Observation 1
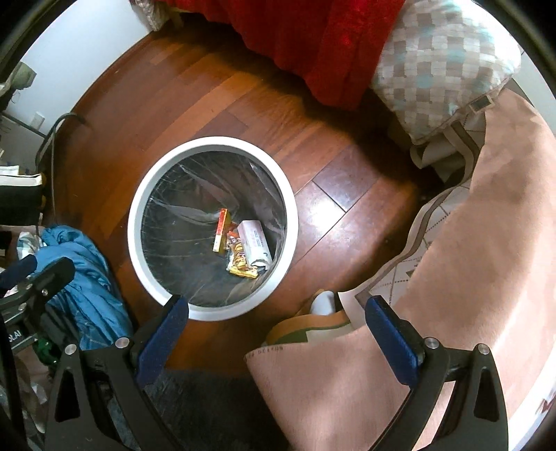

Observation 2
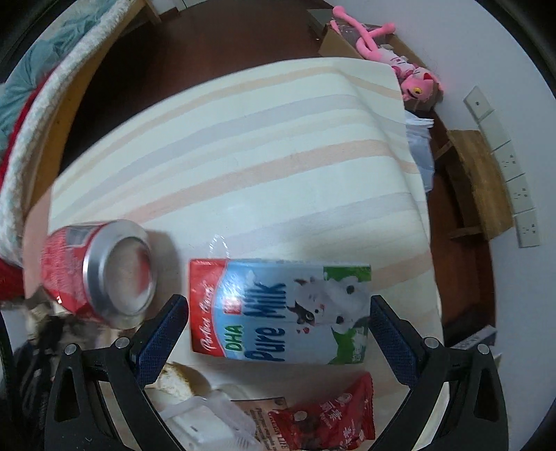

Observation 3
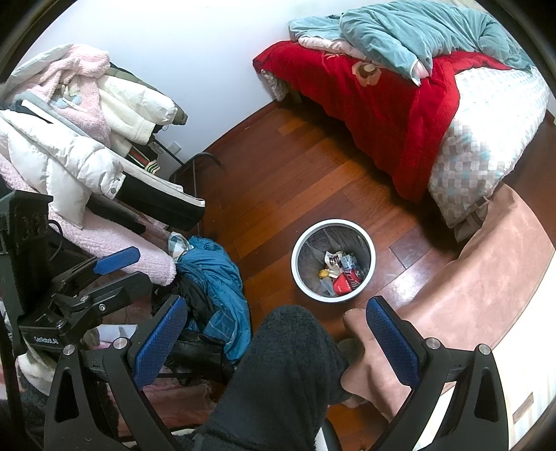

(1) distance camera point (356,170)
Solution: 100.6 cm
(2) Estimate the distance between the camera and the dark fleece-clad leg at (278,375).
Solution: 34.3 cm
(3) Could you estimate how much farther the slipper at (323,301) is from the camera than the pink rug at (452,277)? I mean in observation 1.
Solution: 25.0 cm
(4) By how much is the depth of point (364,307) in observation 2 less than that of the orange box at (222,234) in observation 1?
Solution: 38.1 cm
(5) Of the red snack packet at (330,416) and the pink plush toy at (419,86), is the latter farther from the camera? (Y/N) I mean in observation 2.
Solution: Y
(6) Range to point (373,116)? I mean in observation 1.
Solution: 54.0 cm
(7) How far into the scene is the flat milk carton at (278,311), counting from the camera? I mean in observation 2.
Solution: 8.9 cm
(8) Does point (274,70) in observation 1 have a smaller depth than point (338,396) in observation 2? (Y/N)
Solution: N
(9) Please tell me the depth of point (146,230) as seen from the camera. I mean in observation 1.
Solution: 30.1 cm
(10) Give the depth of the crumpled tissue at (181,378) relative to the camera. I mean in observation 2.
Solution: 11.9 cm
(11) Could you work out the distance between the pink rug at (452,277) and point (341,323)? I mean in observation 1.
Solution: 17.1 cm
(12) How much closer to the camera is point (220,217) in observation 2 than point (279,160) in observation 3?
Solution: 112.6 cm
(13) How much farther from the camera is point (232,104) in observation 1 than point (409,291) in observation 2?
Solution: 48.0 cm
